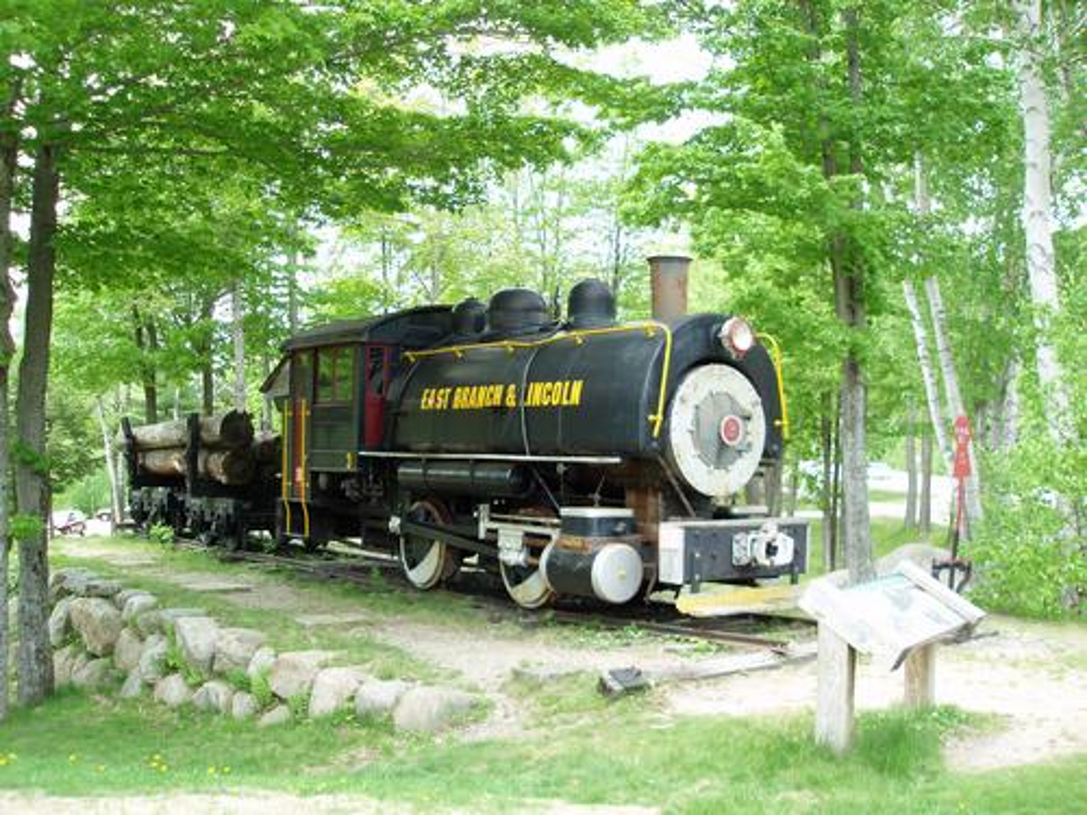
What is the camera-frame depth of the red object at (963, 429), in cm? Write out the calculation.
Edges: (962, 415), (964, 444)
Physical span parallel to the image plane ~ 32.6 cm
Apparent span = sqrt((964 - 962)**2 + (444 - 415)**2) = 29 px
Focal length ~ 1120 px
Distance = focal length * physical span / apparent span = 1120 * 32.6 / 29 = 1259.0 cm
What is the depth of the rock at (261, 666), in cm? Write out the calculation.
Edges: (272, 648), (252, 681)
Physical span parallel to the image plane ~ 37.3 cm
Apparent span = sqrt((272 - 252)**2 + (681 - 648)**2) = 39 px
Distance = focal length * physical span / apparent span = 1120 * 37.3 / 39 = 1071.2 cm
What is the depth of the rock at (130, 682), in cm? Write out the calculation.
Edges: (138, 667), (121, 697)
Physical span parallel to the image plane ~ 39.4 cm
Apparent span = sqrt((138 - 121)**2 + (697 - 667)**2) = 34 px
Distance = focal length * physical span / apparent span = 1120 * 39.4 / 34 = 1297.9 cm
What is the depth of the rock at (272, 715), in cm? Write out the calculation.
Edges: (258, 727), (290, 709)
Physical span parallel to the image plane ~ 33.0 cm
Apparent span = sqrt((290 - 258)**2 + (727 - 709)**2) = 37 px
Distance = focal length * physical span / apparent span = 1120 * 33.0 / 37 = 998.9 cm
